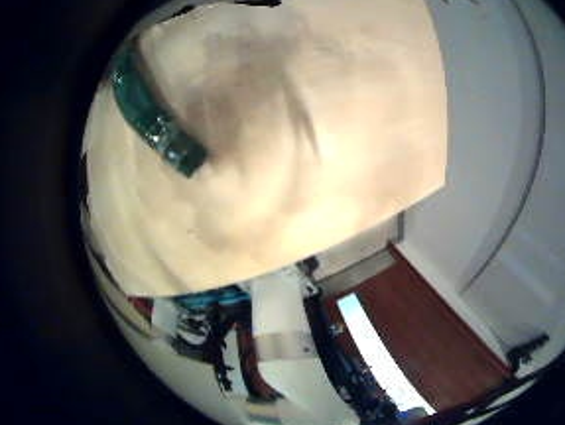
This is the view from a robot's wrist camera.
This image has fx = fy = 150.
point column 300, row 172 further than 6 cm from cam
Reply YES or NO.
YES.
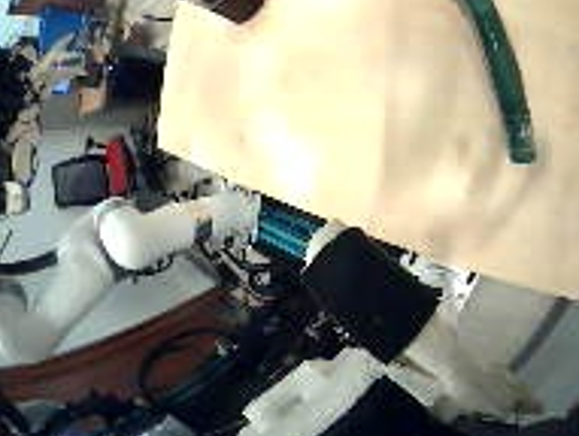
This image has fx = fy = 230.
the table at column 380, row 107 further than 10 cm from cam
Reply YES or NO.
YES.
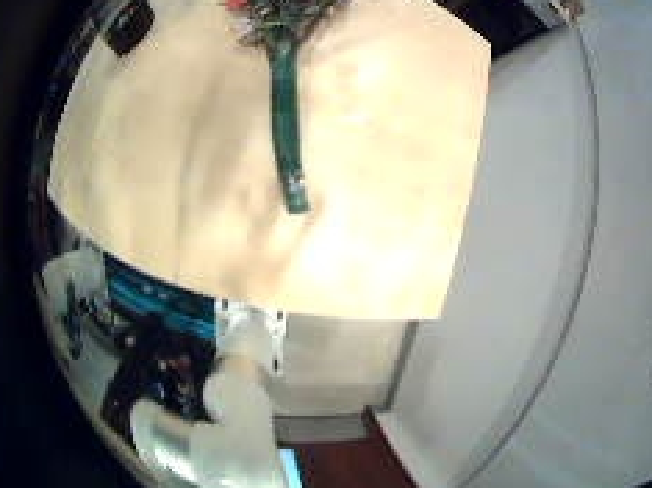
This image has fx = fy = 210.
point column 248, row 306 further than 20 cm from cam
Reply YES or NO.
YES.
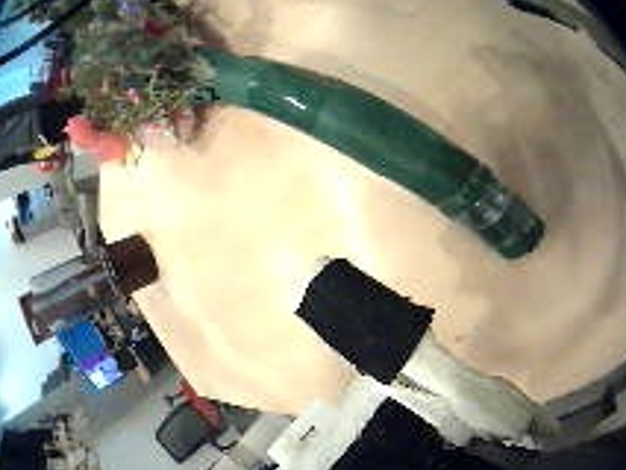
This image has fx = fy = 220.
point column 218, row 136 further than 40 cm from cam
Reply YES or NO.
NO.
